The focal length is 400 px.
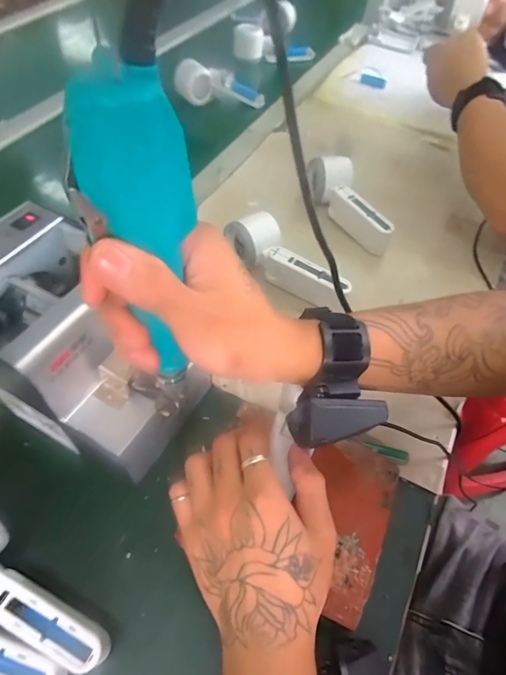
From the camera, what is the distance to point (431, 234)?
0.558m

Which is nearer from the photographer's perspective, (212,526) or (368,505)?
(212,526)

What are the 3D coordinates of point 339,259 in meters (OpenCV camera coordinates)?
(0.116, -0.100, 0.550)

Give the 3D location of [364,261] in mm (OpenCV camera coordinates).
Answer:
(147, -97, 544)

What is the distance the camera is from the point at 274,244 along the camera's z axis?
0.484 m

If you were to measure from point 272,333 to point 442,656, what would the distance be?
0.369 meters

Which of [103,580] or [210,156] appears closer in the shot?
[103,580]

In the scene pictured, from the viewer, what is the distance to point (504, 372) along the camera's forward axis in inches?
11.66

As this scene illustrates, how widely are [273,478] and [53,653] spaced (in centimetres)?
18.0

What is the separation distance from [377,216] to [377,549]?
39.7cm

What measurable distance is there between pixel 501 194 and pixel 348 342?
395 millimetres

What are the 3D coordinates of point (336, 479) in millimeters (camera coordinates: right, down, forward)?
(68, 117, 318)

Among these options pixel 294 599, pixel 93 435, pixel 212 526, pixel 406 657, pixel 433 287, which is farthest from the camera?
pixel 433 287

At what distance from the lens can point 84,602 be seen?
285 mm

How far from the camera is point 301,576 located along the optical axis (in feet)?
0.755

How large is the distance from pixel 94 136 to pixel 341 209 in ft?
1.462

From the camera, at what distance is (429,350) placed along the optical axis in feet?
0.933

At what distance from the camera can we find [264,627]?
22.0cm

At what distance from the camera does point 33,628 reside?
0.244m

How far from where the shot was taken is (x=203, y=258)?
219mm

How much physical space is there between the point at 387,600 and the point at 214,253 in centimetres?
29.5

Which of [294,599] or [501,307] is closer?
[294,599]

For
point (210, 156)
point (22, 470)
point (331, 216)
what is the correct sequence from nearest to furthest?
point (22, 470), point (331, 216), point (210, 156)
